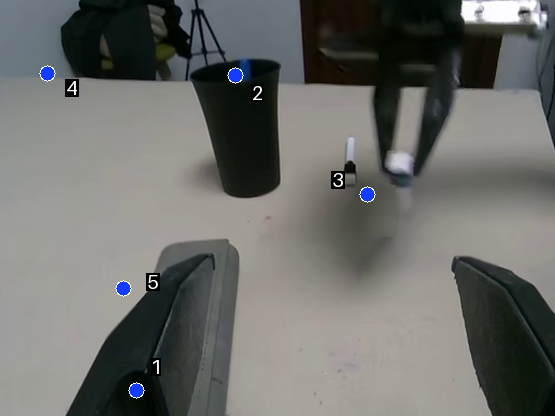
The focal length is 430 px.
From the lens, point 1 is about 73 mm away.
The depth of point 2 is 417 mm.
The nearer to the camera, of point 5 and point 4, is point 5.
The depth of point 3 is 402 mm.
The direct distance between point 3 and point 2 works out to 173 mm.
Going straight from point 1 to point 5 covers 264 mm.
